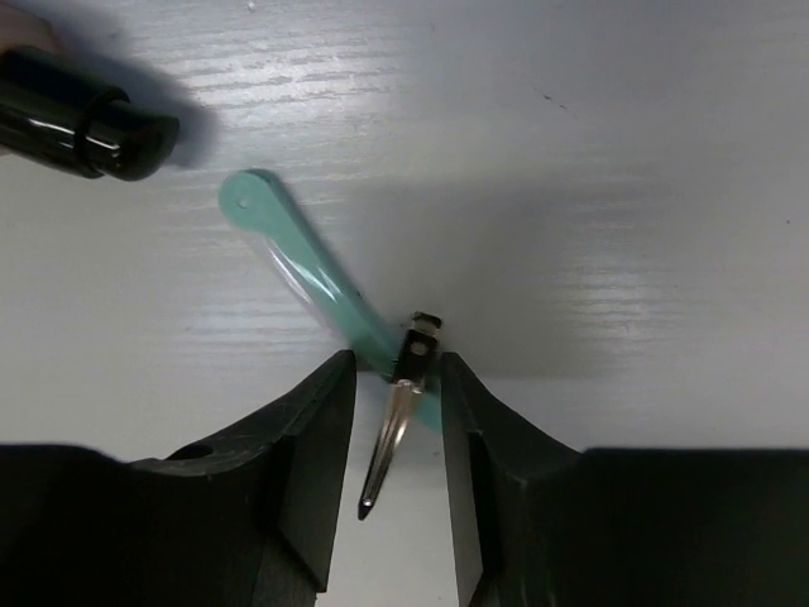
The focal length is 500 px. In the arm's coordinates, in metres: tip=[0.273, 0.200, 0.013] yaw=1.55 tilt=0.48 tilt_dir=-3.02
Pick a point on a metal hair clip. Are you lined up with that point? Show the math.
Metal hair clip: pixel (420, 347)
Where the gripper would land: (396, 363)
Offset right in the picture ≈ 0.008 m
Offset up in the picture ≈ 0.008 m
Picture right, in the arm's axes = (cos(yaw), sin(yaw)) = (cos(1.55), sin(1.55)) = (0.021, 1.000)
Picture up, in the arm's axes = (-sin(yaw), cos(yaw)) = (-1.000, 0.021)
Move = offset right * picture right + offset up * picture up = 0.008 * (0.021, 1.000) + 0.008 * (-1.000, 0.021) = (-0.008, 0.008) m
Target = tip + move = (0.273, 0.200) + (-0.008, 0.008) = (0.265, 0.208) m
Length of the move = sqrt((-0.008)^2 + 0.008^2) = 0.011 m
Lined up (within 0.02 m)? 0.011 < 0.02, so yes
